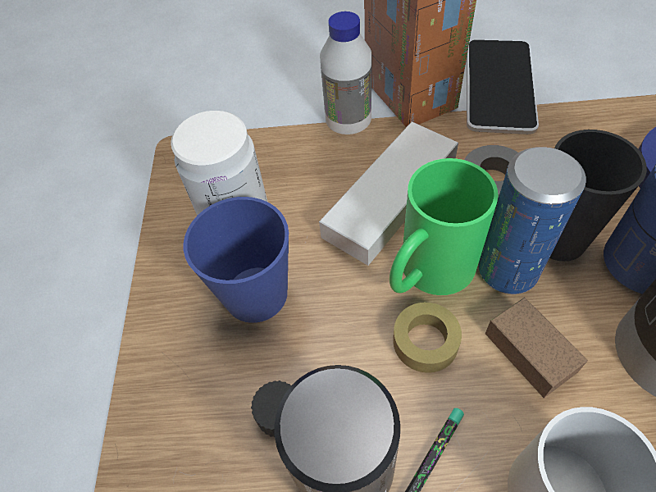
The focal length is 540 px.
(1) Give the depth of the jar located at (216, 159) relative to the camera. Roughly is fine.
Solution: That's 42 cm.
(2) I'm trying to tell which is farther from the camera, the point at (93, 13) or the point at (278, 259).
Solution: The point at (93, 13) lies farther out.
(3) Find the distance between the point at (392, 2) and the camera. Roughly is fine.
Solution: Looks like 51 cm.
